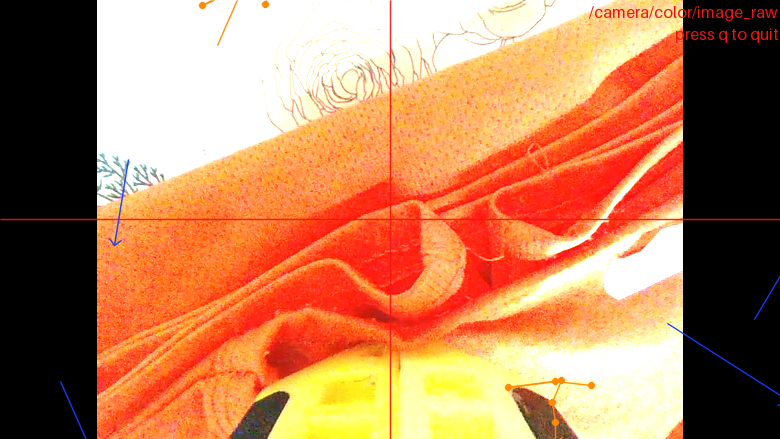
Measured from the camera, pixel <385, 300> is 72 mm away.
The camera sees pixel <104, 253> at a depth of 72 mm.
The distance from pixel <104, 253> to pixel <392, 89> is 69 mm.
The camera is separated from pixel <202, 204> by 73 mm.
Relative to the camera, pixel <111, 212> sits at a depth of 71 mm.
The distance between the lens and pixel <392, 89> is 80 mm.
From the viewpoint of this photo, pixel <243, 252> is 77 mm away.
